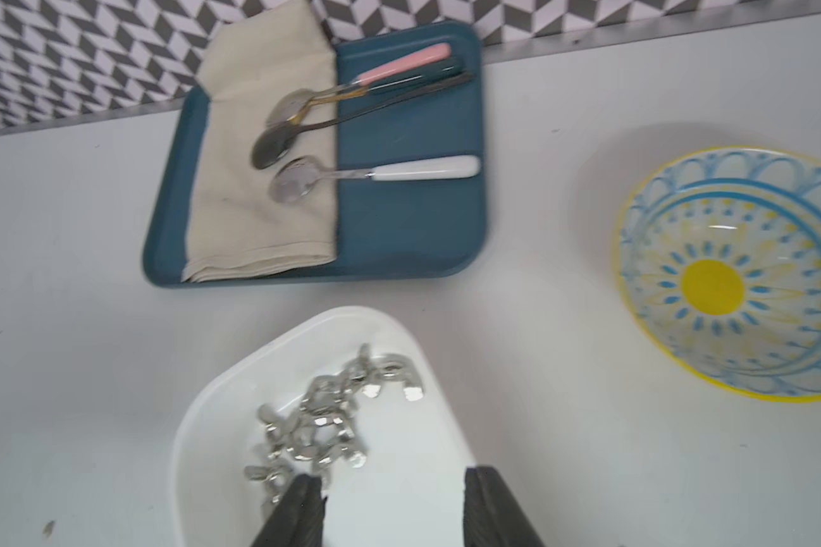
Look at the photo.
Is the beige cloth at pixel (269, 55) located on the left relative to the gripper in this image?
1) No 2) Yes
2
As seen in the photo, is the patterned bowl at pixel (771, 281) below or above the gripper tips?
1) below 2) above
2
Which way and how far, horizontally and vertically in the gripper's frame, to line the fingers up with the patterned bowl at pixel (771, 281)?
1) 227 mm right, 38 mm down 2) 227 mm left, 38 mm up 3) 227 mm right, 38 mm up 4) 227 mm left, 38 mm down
1
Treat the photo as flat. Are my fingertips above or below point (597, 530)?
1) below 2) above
2
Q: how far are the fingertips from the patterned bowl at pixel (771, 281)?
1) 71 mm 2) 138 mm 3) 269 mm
3
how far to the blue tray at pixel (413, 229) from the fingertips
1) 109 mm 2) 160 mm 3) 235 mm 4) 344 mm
3
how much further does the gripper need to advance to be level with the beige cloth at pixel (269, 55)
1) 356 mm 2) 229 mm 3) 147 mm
1
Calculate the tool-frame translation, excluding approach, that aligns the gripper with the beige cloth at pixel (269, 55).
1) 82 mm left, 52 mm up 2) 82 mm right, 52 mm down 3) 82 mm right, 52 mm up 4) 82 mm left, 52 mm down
1
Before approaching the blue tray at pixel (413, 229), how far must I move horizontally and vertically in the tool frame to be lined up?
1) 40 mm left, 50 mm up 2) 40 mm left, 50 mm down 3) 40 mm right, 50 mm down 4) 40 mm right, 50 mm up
3
